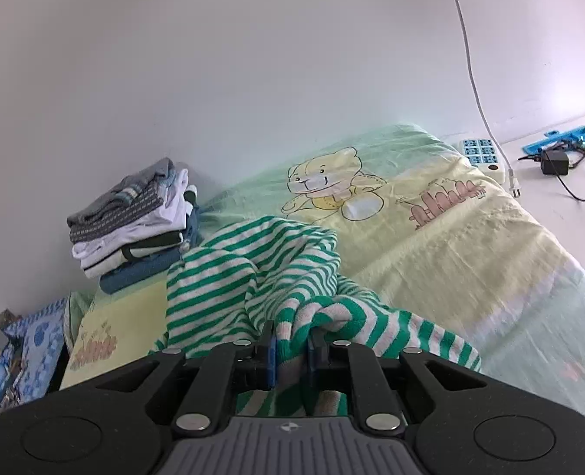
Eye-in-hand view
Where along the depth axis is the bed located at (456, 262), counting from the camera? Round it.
33cm.
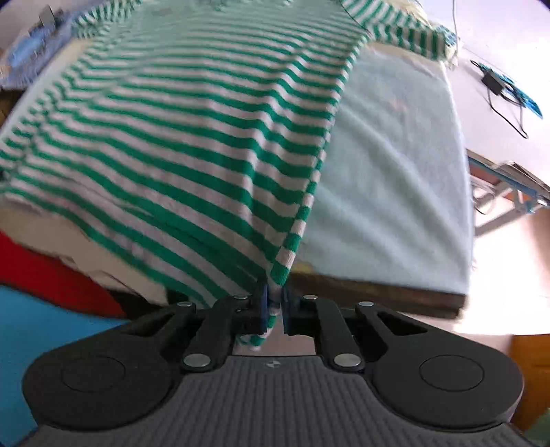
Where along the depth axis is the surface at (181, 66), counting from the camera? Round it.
25cm.
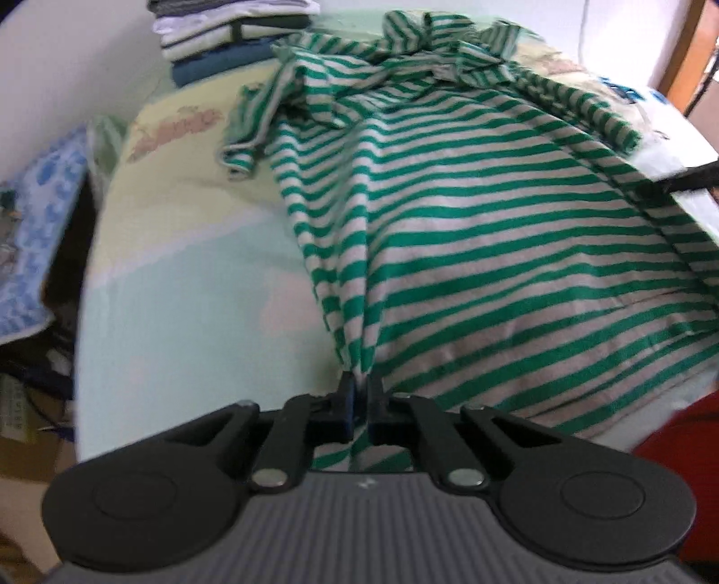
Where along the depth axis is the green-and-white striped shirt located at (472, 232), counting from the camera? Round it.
23cm.
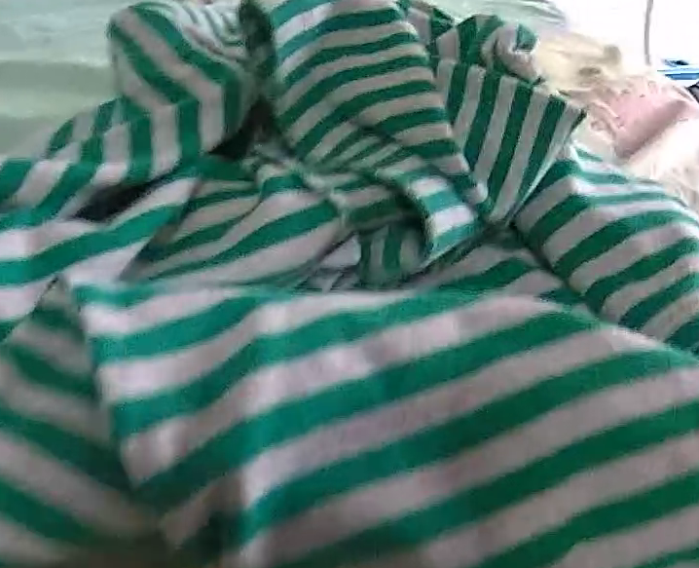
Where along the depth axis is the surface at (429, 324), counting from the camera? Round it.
19cm.
